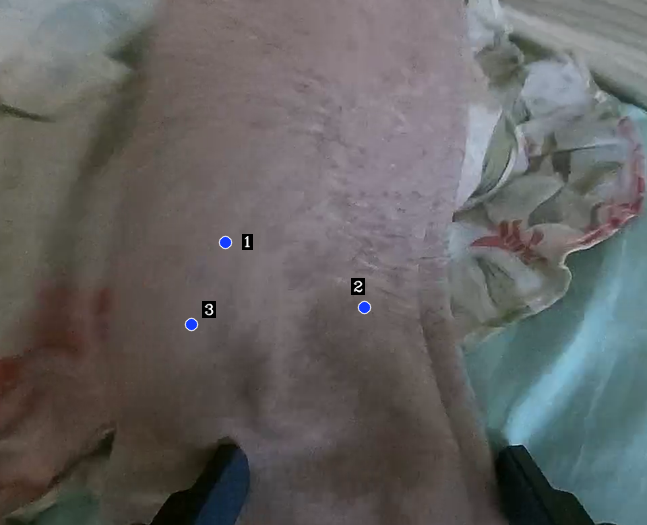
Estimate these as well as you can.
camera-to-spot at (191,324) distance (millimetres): 123
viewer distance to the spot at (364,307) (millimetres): 131
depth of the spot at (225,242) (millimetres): 128
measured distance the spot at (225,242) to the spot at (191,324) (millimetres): 27
